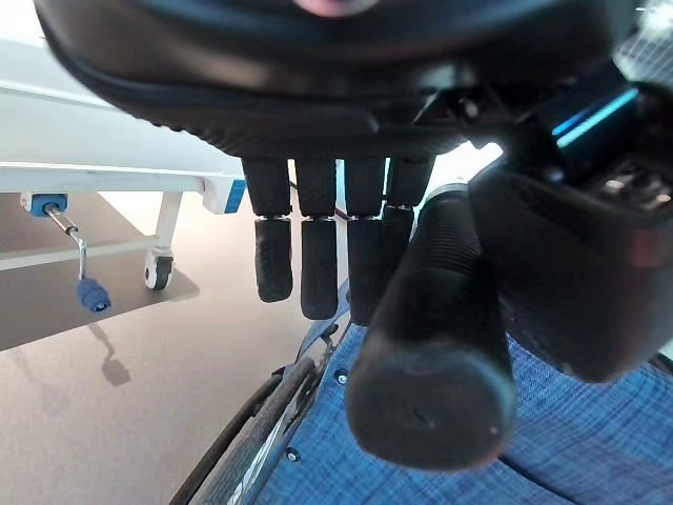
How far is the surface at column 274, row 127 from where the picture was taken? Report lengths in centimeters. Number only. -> 6.7
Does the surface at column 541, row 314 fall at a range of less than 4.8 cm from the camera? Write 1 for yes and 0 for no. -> 0
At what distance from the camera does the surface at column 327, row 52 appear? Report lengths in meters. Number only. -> 0.048
